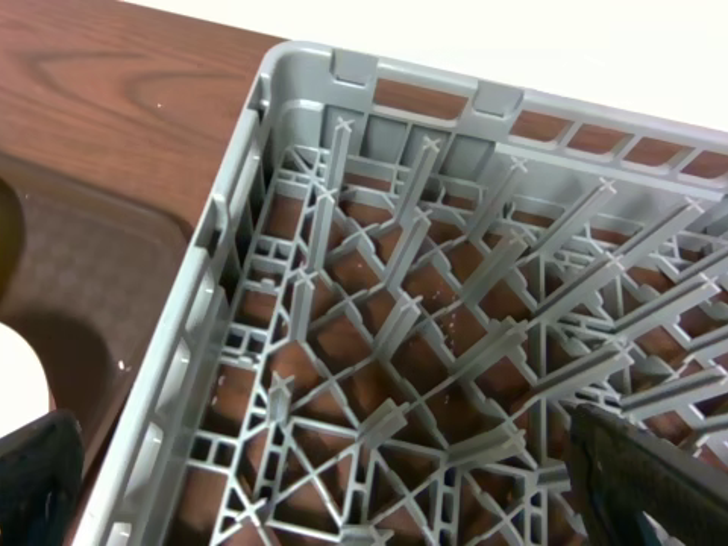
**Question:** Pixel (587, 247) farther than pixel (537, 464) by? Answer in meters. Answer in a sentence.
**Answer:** The depth of pixel (587, 247) minus the depth of pixel (537, 464) comes out to 0.082m.

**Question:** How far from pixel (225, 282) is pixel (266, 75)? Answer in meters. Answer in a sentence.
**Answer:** Going straight from pixel (266, 75) to pixel (225, 282) covers 0.129m.

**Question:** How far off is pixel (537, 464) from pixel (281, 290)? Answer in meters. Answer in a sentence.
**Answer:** From pixel (281, 290) to pixel (537, 464) it is 0.186m.

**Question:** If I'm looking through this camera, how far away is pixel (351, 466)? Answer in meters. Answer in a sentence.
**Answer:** The distance between the lens and pixel (351, 466) is 0.277m.

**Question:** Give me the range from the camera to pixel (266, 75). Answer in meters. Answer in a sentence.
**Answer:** The distance between the camera and pixel (266, 75) comes out to 0.295m.

